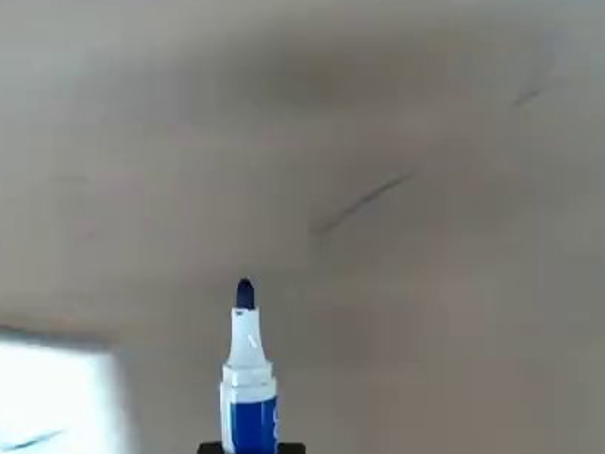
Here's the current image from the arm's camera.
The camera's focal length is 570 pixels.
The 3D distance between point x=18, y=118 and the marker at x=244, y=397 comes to 18.5 cm.
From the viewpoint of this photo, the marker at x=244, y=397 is 13.7 cm away.
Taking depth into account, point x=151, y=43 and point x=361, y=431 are 19.4 cm apart.
